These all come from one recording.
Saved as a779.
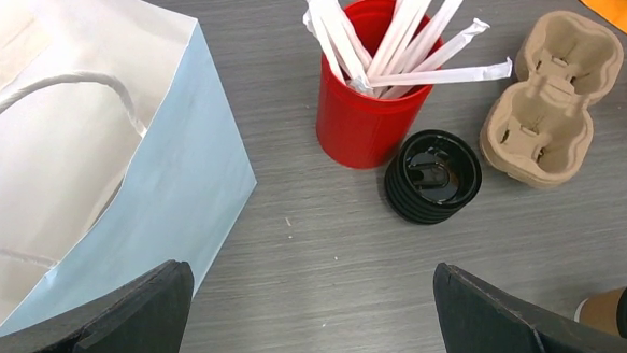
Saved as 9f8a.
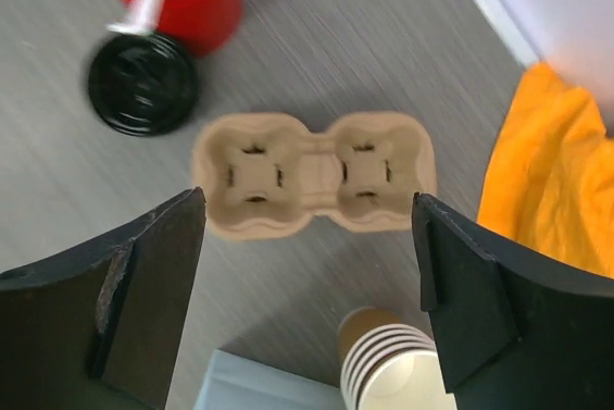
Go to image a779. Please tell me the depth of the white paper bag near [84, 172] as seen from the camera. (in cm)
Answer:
37
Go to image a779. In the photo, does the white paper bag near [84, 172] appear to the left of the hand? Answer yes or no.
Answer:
yes
